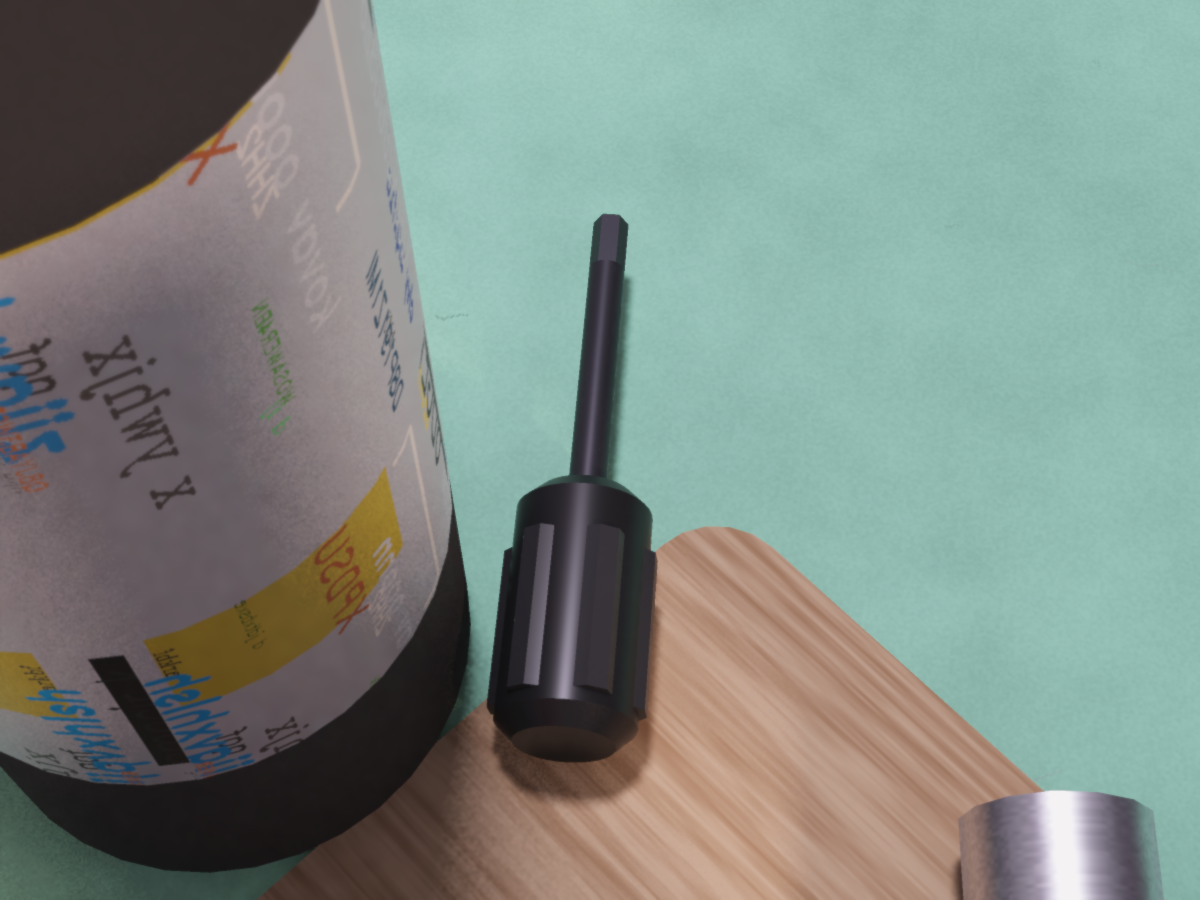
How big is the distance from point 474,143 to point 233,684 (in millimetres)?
149

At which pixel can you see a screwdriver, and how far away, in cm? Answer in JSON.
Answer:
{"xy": [579, 569], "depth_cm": 25.7}

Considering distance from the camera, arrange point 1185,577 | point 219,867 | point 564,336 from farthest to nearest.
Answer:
1. point 564,336
2. point 1185,577
3. point 219,867

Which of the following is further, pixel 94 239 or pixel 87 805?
pixel 87 805

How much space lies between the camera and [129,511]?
164 millimetres

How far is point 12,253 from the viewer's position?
0.422ft

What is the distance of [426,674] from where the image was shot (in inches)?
9.73

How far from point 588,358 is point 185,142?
156mm

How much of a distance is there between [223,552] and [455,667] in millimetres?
90

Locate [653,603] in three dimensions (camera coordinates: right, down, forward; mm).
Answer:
(8, 23, 264)

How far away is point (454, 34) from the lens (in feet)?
1.108

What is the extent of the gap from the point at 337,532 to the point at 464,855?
0.275 ft

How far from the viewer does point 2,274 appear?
13.0 cm

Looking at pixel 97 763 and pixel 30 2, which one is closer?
pixel 30 2

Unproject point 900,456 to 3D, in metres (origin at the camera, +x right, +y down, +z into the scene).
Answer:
(0.050, 0.001, 0.293)

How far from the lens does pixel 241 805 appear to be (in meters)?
0.235

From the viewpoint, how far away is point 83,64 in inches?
4.67

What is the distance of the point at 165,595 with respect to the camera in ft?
0.588
